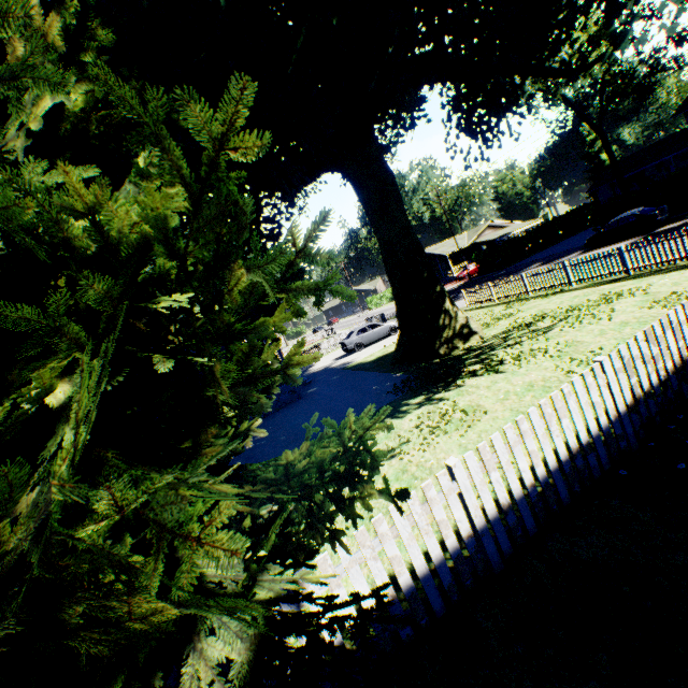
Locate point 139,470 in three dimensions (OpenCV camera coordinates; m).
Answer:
(-1.28, 0.79, 2.15)

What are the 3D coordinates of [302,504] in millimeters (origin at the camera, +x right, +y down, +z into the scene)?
(-402, 1561, 3342)

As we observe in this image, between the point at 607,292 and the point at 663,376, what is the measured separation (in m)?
9.85

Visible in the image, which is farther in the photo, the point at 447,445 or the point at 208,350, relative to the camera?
the point at 447,445

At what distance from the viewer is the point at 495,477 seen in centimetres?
420

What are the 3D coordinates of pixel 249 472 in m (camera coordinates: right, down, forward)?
(-1.15, 1.58, 4.22)

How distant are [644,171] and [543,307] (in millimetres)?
41614

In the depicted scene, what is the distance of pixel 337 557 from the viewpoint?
18.3 ft

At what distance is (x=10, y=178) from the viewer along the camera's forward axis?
5.65 ft

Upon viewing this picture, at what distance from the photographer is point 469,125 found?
595 inches

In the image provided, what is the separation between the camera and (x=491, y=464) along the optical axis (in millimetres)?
4188

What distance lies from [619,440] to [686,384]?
1854 mm

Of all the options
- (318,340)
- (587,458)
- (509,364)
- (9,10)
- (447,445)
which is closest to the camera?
(9,10)

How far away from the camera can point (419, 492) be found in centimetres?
630

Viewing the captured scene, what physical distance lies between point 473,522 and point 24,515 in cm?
414

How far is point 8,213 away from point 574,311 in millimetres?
15419

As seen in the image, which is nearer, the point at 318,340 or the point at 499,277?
the point at 499,277

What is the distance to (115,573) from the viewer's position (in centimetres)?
106

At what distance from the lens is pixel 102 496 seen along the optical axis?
150cm

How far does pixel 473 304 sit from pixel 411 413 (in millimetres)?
16155

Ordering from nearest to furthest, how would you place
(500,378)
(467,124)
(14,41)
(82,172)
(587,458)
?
(82,172) < (14,41) < (587,458) < (500,378) < (467,124)

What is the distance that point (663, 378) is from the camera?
542cm

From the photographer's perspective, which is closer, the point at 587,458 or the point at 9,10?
the point at 9,10
